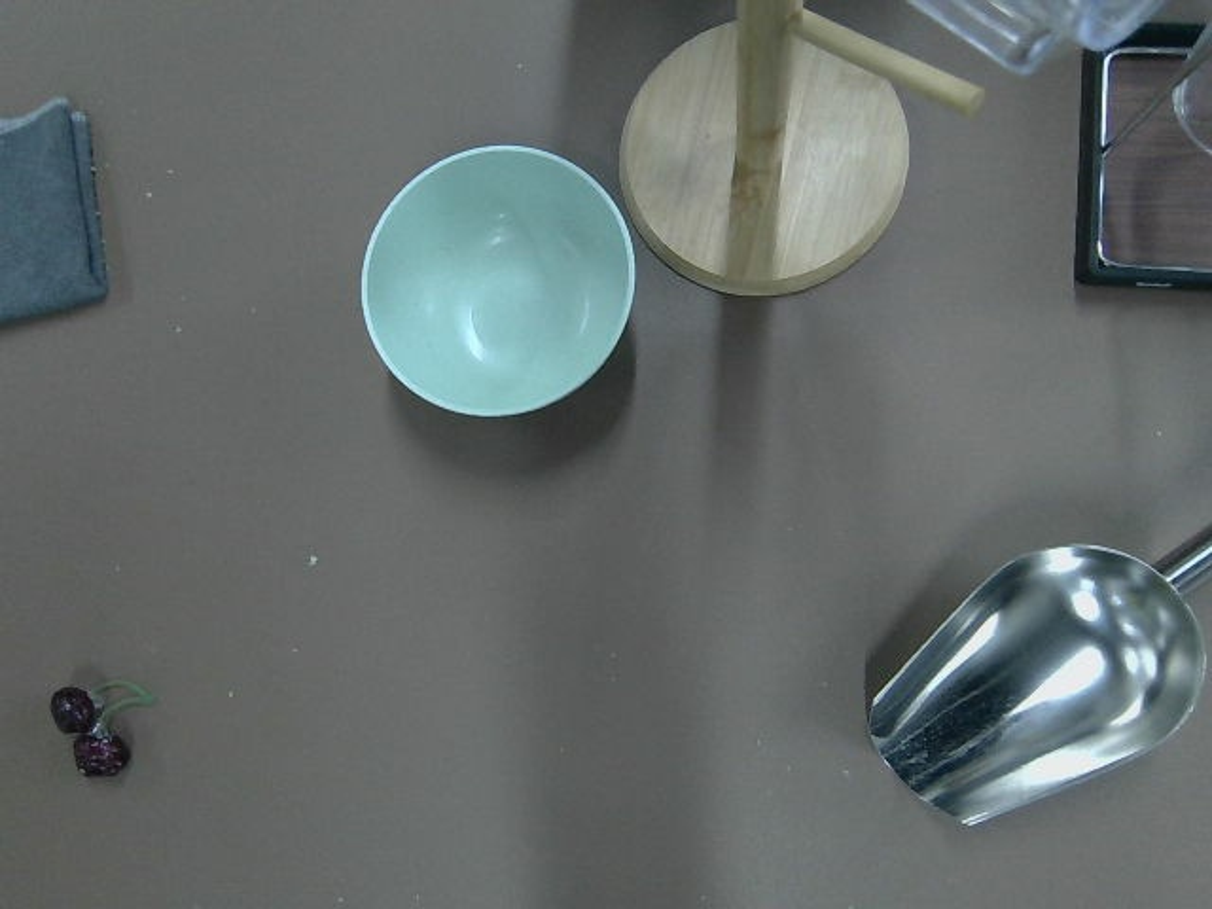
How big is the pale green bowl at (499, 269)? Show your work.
Physical span ~ 13.3 cm
Edges: (362, 281), (633, 281)
Span in pixels = 633 - 362 = 271 px
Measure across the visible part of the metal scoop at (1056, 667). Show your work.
Physical span ~ 9.9 cm
Edges: (1011, 562), (1101, 771)
Span in pixels = sqrt((1101 - 1011)**2 + (771 - 562)**2) = 228 px
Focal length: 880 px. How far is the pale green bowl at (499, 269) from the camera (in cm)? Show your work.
Depth = focal length * physical span / span in pixels = 880 * 13.3 / 271 = 43.2 cm
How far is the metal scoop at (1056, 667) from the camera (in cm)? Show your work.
Depth = focal length * physical span / span in pixels = 880 * 9.9 / 228 = 38.2 cm
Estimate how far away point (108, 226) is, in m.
0.515
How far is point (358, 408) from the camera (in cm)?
48.2
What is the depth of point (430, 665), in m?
0.460
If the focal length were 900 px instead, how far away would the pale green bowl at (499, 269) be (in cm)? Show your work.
Depth = focal length * physical span / span in pixels = 900 * 13.3 / 271 = 44.2 cm
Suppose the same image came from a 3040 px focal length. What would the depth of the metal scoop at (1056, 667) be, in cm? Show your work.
Depth = focal length * physical span / span in pixels = 3040 * 9.9 / 228 = 132.0 cm
